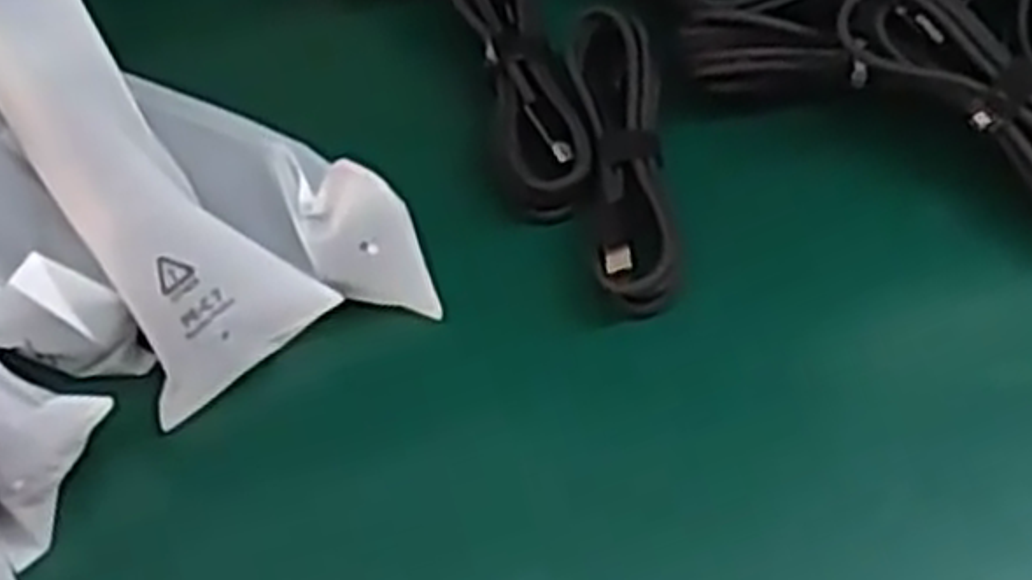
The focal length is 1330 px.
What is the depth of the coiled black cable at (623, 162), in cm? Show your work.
Edges: (607, 8), (642, 316)
Actual size ≈ 10.4 cm
Apparent size = √((642 - 607)² + (316 - 8)²) = 310 px
Distance = focal length × actual size / apparent size = 1330 × 10.4 / 310 = 44.6 cm
